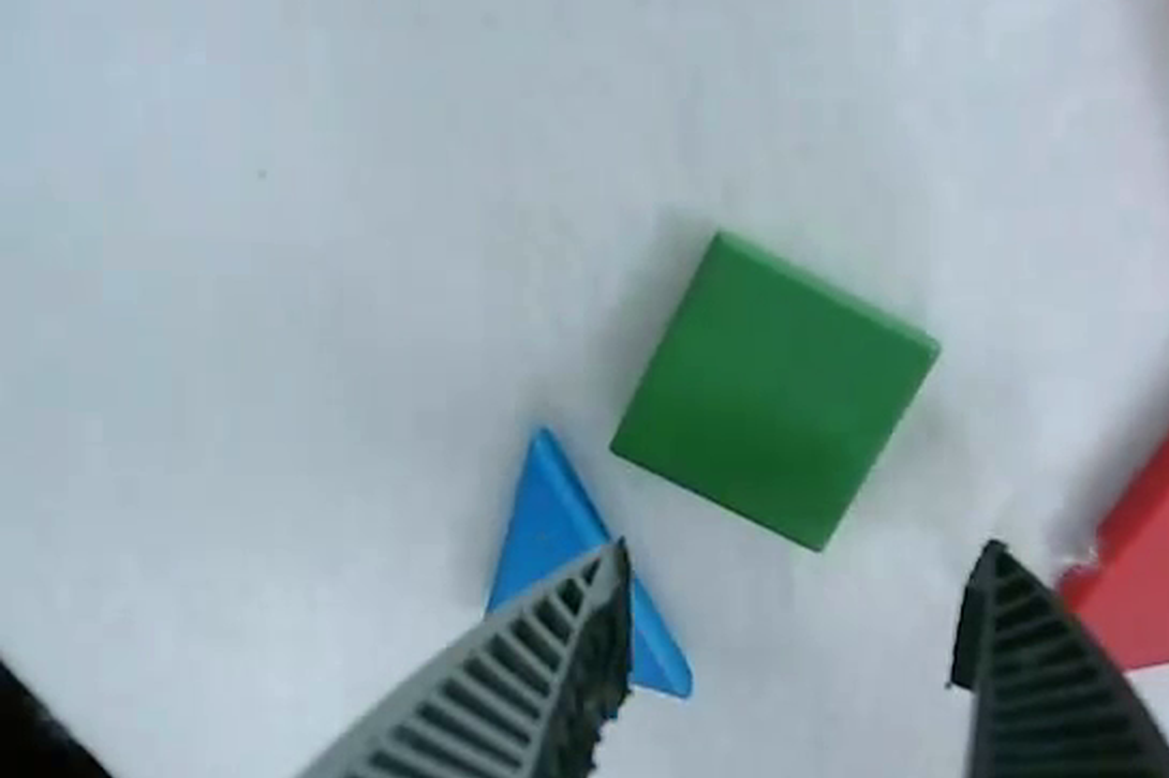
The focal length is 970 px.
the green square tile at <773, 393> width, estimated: 4 centimeters
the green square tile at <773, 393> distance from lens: 14 centimeters
